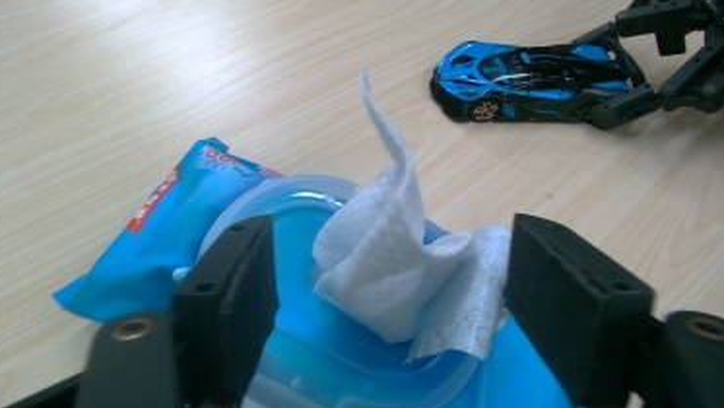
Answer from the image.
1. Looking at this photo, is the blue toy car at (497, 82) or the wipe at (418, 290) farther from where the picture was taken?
blue toy car
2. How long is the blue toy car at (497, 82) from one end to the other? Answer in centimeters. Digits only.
14.9
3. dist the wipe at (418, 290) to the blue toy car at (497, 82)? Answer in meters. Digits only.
0.236
